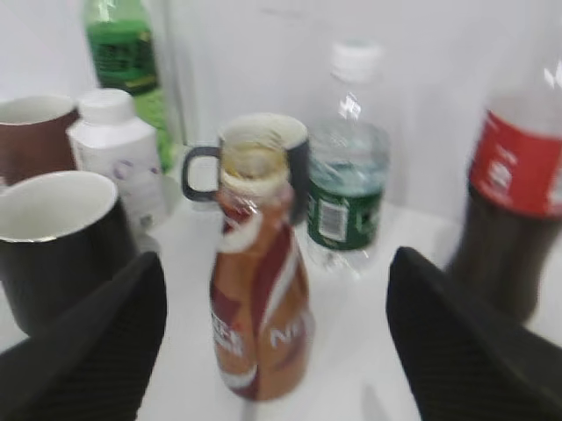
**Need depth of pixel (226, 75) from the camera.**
464 millimeters

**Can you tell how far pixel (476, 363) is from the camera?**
73 millimeters

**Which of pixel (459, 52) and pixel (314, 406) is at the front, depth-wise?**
pixel (314, 406)

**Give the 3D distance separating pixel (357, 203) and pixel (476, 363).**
231 millimeters

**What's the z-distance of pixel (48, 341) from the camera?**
78 millimeters

